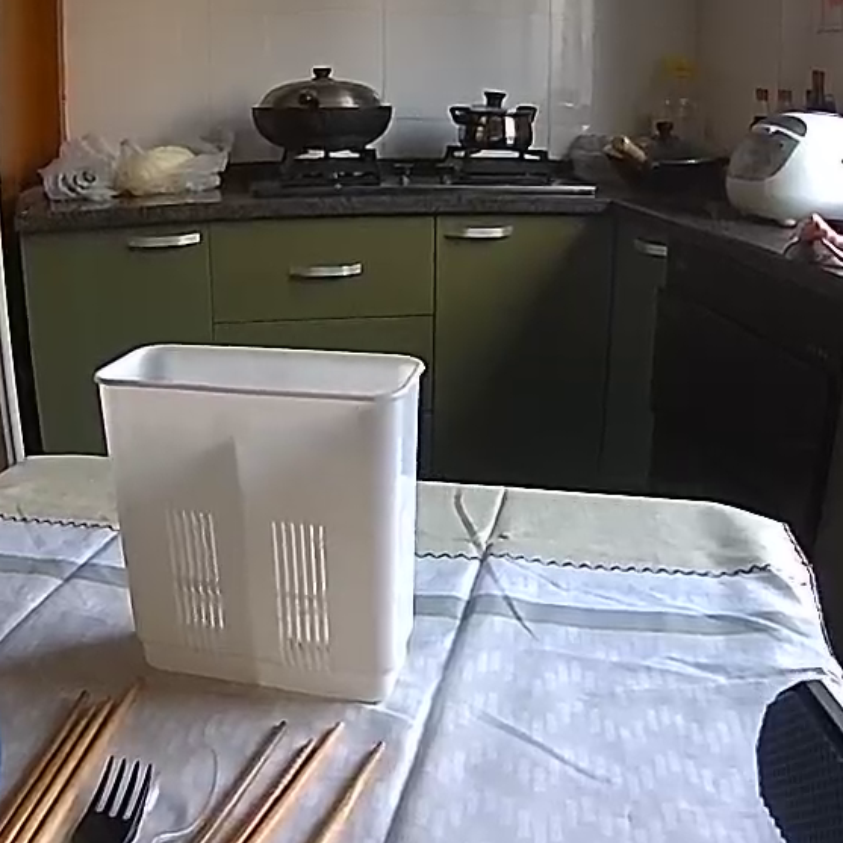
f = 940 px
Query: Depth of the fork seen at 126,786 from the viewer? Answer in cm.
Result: 37.6 centimetres
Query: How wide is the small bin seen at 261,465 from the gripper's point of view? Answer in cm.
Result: 14.0 centimetres
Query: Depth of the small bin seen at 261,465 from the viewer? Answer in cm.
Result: 40.1 centimetres
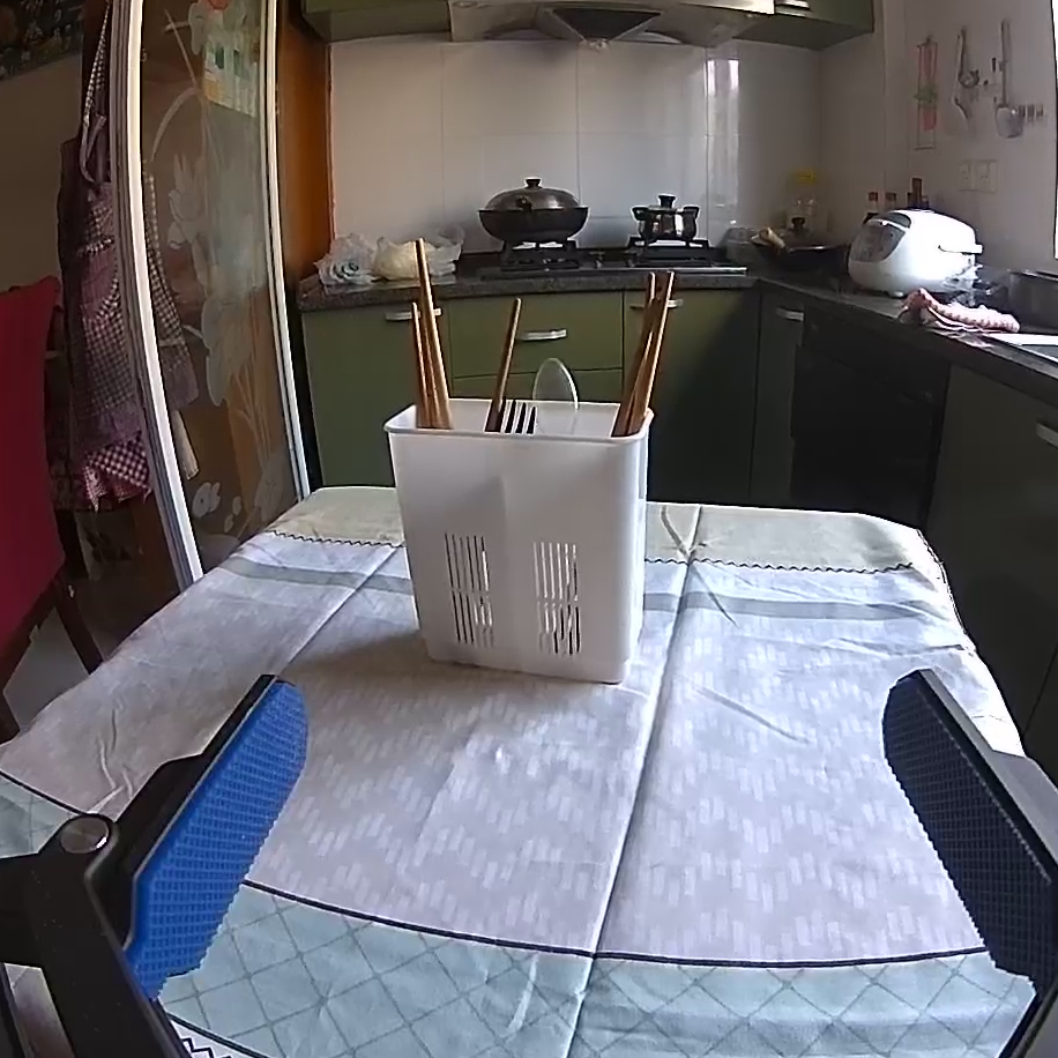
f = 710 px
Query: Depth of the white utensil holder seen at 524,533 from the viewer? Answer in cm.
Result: 38.6 centimetres
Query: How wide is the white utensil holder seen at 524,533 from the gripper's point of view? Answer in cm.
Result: 13.8 centimetres
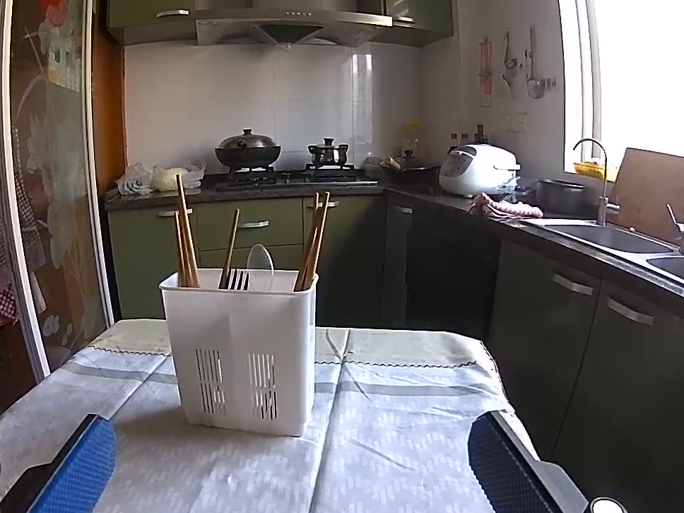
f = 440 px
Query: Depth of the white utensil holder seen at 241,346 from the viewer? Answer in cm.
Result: 39.6 centimetres
